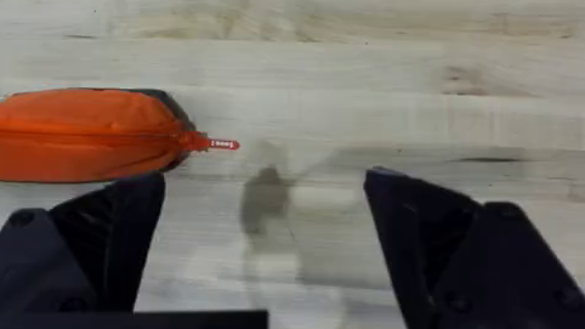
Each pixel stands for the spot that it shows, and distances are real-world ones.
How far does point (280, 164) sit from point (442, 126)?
Around 15.0 centimeters.
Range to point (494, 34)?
Roughly 41.4 centimeters from the viewpoint.
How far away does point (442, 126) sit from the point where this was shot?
I'd estimate 41.2 centimeters.
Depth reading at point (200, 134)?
Somewhere near 40.9 centimeters.
